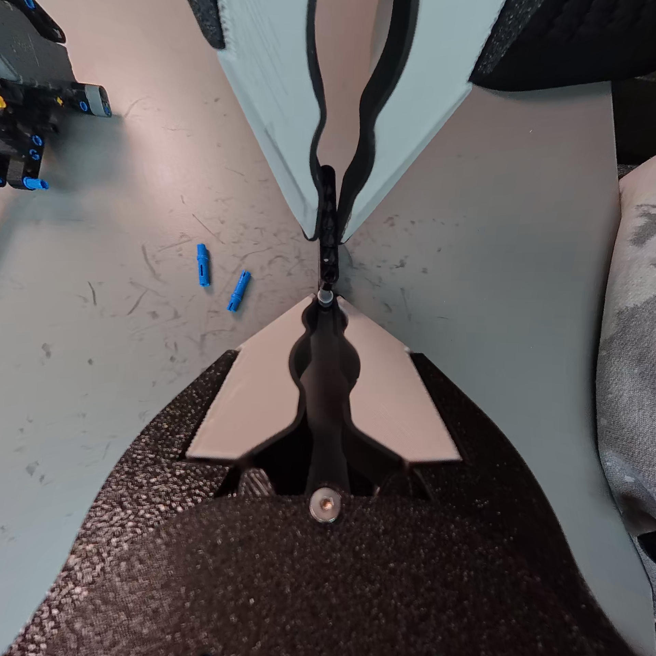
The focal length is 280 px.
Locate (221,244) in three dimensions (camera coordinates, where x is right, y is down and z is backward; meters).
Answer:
(-0.062, -0.049, -0.160)

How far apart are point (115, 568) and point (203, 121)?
222 millimetres

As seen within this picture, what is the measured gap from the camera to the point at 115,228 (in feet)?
0.520

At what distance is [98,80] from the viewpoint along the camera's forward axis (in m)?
0.180

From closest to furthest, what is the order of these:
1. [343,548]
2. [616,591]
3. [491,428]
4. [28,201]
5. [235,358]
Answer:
[343,548]
[491,428]
[235,358]
[616,591]
[28,201]

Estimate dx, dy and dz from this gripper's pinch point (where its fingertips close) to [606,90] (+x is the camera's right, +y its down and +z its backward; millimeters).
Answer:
(200, -156, -45)

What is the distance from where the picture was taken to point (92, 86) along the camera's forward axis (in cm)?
16.3

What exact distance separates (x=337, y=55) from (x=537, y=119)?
147 millimetres

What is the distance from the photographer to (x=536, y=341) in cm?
15.6

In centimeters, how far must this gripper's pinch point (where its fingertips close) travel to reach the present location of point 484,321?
9.0

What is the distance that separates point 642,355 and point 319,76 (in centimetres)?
18.5

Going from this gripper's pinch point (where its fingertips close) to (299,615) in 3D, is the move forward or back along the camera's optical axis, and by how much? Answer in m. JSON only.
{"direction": "back", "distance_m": 0.113}

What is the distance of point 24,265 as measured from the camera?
0.494ft

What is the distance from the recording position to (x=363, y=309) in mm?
156

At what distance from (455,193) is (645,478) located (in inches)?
6.82

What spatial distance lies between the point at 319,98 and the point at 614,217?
0.695ft

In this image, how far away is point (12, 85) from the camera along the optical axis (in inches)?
5.55

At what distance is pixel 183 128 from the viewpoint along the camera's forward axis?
0.175 meters

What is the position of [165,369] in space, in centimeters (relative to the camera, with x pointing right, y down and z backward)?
(-8.5, 2.2, -14.3)

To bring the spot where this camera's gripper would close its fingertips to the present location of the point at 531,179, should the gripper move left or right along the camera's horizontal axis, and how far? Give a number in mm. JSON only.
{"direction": "right", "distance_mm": 132}

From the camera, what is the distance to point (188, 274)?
0.155m

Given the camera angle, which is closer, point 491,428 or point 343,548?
point 343,548

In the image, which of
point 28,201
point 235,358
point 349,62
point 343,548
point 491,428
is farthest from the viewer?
point 349,62

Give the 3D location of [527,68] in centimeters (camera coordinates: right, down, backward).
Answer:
(13.3, -17.3, -18.3)

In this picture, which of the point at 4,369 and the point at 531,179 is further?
the point at 531,179

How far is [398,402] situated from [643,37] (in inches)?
12.29

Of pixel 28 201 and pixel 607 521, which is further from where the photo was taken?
pixel 28 201
